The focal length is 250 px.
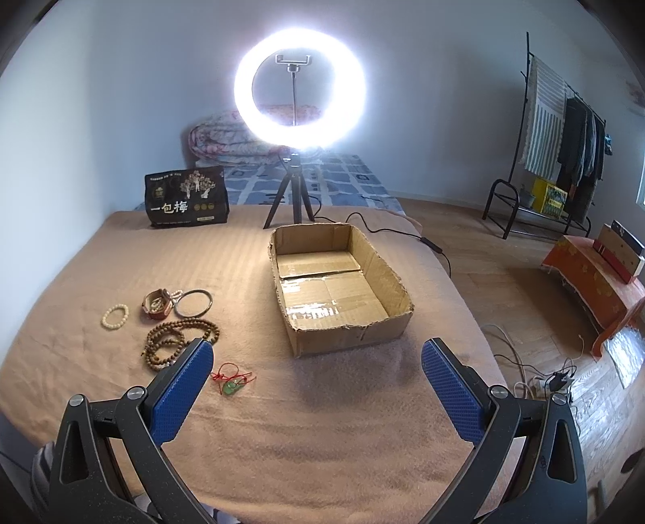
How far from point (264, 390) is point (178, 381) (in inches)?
9.00

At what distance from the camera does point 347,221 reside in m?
0.647

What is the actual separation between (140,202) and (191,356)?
1.019 metres

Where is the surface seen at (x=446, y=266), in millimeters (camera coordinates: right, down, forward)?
(631, -7, 1095)

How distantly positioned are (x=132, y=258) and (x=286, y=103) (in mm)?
1389

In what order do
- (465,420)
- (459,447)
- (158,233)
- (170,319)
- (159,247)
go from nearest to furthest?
(465,420) < (459,447) < (170,319) < (159,247) < (158,233)

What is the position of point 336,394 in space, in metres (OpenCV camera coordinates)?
(0.023, 0.154, 0.274)

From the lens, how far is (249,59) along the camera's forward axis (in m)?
0.355

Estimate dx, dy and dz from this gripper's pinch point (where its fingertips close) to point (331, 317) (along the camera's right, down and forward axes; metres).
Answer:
(0.022, 0.039, 0.240)

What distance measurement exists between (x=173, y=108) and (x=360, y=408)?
1366 millimetres

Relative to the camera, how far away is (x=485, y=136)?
1459 mm

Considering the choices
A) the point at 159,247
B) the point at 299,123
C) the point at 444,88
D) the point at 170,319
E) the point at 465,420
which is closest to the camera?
the point at 465,420

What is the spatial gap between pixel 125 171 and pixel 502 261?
6.199 feet

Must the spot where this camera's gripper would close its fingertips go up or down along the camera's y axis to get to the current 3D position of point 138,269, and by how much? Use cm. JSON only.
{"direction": "up", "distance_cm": 3.4}

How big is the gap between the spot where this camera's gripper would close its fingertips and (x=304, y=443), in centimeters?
18.1

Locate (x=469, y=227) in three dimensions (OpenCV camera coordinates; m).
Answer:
(1.075, -0.282, 1.494)

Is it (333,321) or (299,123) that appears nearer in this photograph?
(333,321)

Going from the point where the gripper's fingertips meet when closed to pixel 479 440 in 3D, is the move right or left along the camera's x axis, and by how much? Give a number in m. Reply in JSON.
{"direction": "right", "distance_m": 0.049}

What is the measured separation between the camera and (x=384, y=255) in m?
0.535

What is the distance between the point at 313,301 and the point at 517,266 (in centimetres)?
141.6

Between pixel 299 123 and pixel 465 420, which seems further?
pixel 299 123

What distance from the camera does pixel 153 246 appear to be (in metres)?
0.511

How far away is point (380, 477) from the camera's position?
0.615 ft

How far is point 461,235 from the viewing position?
1386mm

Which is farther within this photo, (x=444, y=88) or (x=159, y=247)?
(x=444, y=88)

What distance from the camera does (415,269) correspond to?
501mm

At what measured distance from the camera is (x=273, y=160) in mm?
1191
